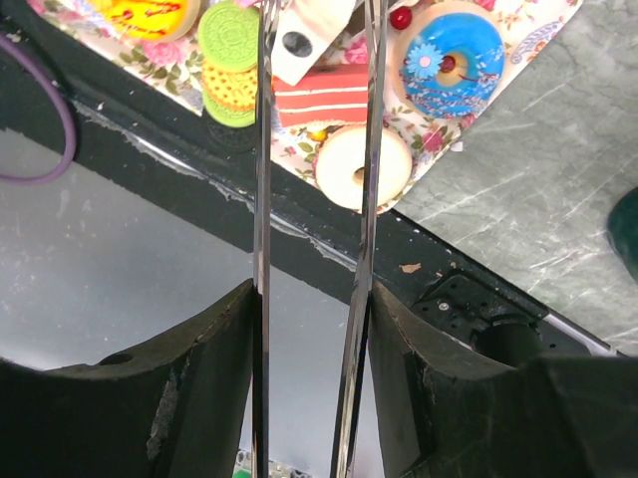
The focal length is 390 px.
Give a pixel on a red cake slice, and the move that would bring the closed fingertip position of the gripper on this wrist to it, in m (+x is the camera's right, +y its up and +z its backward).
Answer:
(319, 96), offset (0.001, 0.111, -0.108)

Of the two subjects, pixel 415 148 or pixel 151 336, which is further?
pixel 151 336

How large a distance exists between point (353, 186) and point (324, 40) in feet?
0.35

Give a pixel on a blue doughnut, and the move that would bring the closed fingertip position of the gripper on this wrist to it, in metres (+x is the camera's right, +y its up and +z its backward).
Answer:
(454, 61), offset (0.088, 0.132, -0.101)

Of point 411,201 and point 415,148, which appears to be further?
point 411,201

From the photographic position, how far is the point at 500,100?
27.8cm

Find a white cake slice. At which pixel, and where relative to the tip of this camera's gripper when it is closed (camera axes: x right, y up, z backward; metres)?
(303, 40), offset (-0.007, 0.126, -0.064)

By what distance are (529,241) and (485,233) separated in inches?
1.58

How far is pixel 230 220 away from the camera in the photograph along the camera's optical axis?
1.173 feet

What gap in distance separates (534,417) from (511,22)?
279 mm

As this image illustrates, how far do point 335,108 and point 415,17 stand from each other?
0.07 metres

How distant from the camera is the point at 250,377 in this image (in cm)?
12.8

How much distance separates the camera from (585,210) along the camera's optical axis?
32.4 centimetres

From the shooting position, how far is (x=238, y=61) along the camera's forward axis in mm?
249

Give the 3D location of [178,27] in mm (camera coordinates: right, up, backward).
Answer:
(-93, 132, -244)

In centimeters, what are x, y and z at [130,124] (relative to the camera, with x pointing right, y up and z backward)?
(-15.8, 9.0, -31.3)

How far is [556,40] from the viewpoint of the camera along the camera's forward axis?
0.25m

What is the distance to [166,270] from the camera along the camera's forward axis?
0.40 m

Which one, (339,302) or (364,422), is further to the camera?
(364,422)

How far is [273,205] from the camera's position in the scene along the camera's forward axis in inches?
13.70
